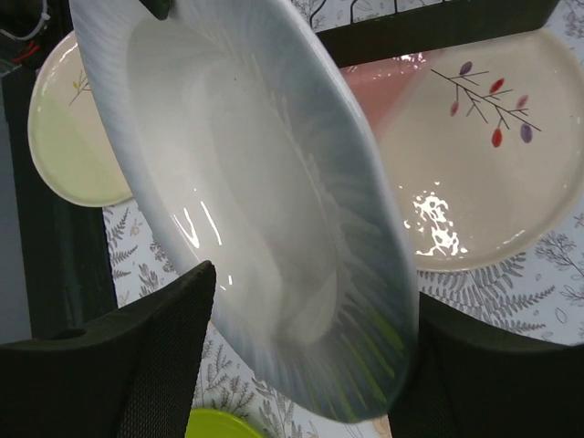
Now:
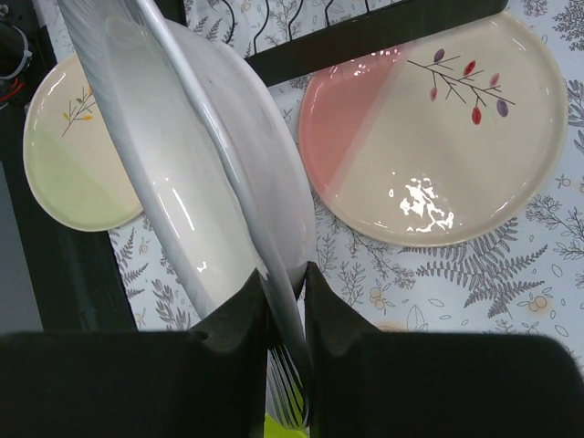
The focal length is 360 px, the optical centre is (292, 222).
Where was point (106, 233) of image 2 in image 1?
[100, 209]
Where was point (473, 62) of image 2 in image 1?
[501, 80]
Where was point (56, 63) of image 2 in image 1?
[72, 29]
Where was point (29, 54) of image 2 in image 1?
[47, 17]
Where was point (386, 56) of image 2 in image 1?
[409, 62]
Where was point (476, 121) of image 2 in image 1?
[496, 144]
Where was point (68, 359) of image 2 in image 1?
on the gripper
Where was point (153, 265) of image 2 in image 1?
[142, 248]
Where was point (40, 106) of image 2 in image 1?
[51, 71]
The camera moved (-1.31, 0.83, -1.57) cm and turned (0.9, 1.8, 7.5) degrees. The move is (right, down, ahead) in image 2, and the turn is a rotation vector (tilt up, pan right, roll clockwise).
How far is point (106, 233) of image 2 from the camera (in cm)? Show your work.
Match in image 1: (100, 209)
Lens distortion: small
Corrected for the turn = (100, 209) rotated by (-0.9, -1.8, -7.5) degrees = (86, 241)
Disparity in x = 86 − 106 = -20 px
Pixels from centre = 86 − 292 = -206 px
Depth = (focal length × move right − pixels from centre × move ahead) / disparity = (360 × (-1.31) − (-206) × (-1.57)) / (-20) = (-471.6 − 323.42) / (-20) = -795.02 / (-20) = 39.8 cm
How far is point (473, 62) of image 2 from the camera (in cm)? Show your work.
Match in image 1: (501, 80)
Lens distortion: small
Corrected for the turn = (501, 80) rotated by (-0.9, -1.8, -7.5) degrees = (466, 64)
Disparity in x = 466 − 473 = -7 px, too small to triangulate
Estimated depth ≈ 29.3 cm
